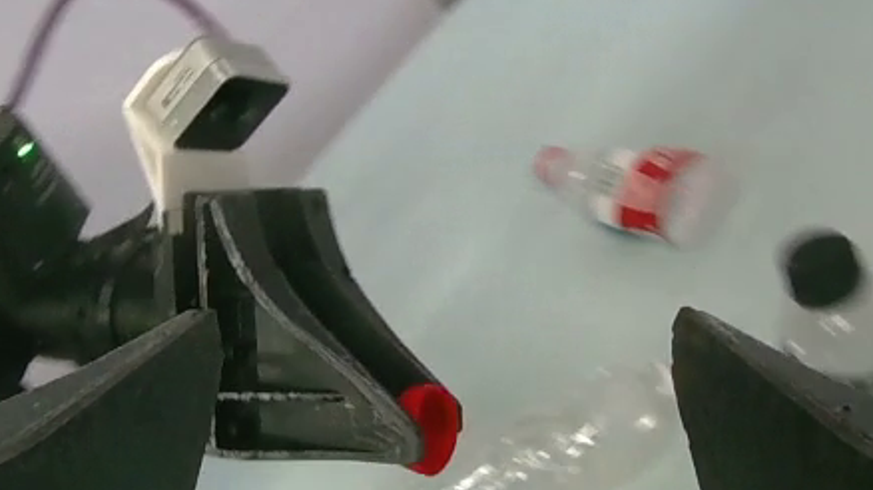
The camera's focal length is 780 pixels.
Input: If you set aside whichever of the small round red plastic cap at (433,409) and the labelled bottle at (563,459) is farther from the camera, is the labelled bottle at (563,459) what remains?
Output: No.
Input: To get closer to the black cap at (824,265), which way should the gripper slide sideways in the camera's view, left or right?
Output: Right.
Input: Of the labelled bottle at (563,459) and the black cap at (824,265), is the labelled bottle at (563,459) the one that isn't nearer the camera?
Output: Yes.
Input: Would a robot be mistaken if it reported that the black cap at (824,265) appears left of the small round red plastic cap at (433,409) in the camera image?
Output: Yes.
